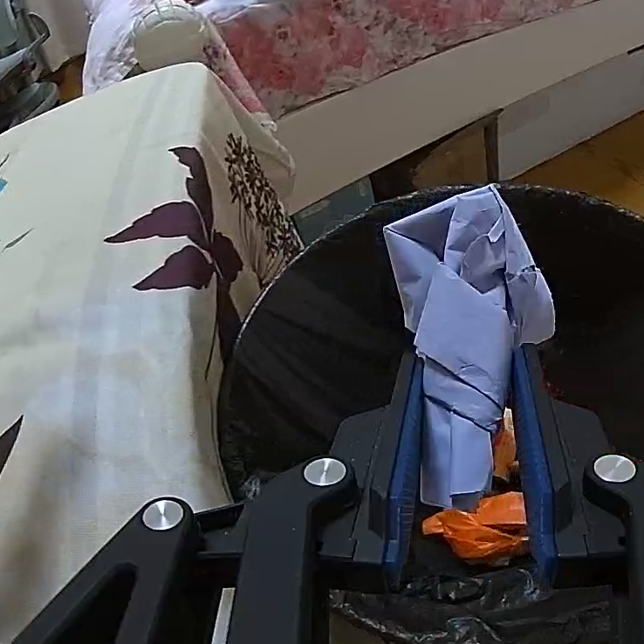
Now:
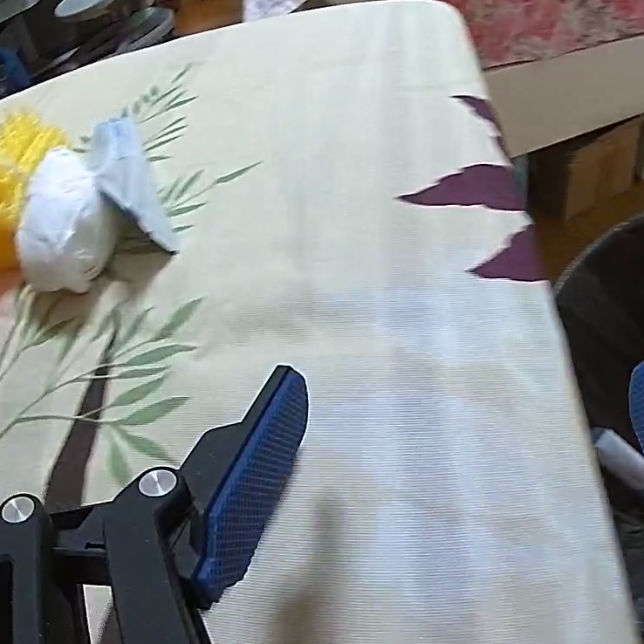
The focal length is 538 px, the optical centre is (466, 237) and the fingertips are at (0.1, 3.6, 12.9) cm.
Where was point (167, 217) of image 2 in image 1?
out of view
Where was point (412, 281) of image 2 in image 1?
[99, 298]
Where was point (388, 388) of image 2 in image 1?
[71, 373]
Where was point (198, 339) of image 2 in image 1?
out of view
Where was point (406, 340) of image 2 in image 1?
[88, 340]
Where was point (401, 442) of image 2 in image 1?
[73, 408]
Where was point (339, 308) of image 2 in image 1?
[55, 323]
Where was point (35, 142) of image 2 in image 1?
out of view
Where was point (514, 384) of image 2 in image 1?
[144, 364]
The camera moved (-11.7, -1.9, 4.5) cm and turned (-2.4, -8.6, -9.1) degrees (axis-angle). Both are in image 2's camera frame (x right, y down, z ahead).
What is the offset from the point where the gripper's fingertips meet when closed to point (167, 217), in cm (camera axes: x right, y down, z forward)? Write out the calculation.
Same point in image 1: out of view, so can't triangulate
Depth ≈ 19.4 cm
Right of the camera ≈ -12.2 cm
Down from the camera ≈ -0.8 cm
Offset = (right, down, depth) - fingertips = (-12.2, -0.8, 19.4) - (0.1, 3.6, 12.9) = (-12.3, -4.4, 6.5) cm
Between the fingers? no
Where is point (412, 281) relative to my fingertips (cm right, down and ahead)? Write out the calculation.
Same point in image 1: (99, 298)
Lens distortion: too large to triangulate
Depth ≈ 17.7 cm
Right of the camera = (x - centre x) × depth / focal length = (412 - 466) × 17.7 / 538 = -1.8 cm
Down from the camera = (y - centre y) × depth / focal length = (281 - 237) × 17.7 / 538 = 1.4 cm
Offset = (right, down, depth) - fingertips = (-1.8, 1.4, 17.7) - (0.1, 3.6, 12.9) = (-1.9, -2.2, 4.8) cm
Between the fingers? no
